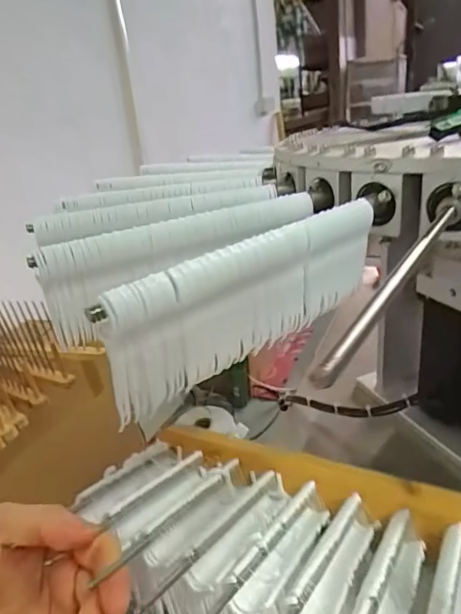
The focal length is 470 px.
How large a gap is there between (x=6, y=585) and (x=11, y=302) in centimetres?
107.3

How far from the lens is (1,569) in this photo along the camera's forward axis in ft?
0.803

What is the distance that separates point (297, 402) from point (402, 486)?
1.180 ft

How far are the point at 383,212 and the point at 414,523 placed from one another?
20.6 cm

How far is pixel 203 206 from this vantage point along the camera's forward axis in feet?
2.000

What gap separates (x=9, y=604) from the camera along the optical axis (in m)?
0.249

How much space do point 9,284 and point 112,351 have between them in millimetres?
1091

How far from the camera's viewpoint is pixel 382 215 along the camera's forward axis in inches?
13.52

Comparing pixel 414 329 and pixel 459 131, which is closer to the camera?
pixel 459 131

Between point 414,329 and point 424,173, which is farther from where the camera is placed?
point 414,329

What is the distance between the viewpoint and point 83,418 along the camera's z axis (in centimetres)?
119.6

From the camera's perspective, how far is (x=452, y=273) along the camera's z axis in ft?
1.644

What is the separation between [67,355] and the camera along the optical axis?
114.8cm

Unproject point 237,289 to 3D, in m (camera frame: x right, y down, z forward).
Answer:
(0.004, -0.009, 0.259)

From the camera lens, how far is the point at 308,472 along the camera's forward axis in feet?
1.014

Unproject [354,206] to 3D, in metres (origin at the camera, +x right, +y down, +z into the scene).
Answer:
(0.086, -0.070, 0.324)

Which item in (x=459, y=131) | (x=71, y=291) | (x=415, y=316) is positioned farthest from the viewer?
(x=415, y=316)

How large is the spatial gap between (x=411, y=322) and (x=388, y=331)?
3.0 cm

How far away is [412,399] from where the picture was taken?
1.789ft

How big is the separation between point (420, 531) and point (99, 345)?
949 mm

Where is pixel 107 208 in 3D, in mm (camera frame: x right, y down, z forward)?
(-166, -133, 631)

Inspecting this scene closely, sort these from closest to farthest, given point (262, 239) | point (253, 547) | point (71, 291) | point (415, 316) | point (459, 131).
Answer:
1. point (253, 547)
2. point (262, 239)
3. point (71, 291)
4. point (459, 131)
5. point (415, 316)

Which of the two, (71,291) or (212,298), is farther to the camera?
(71,291)
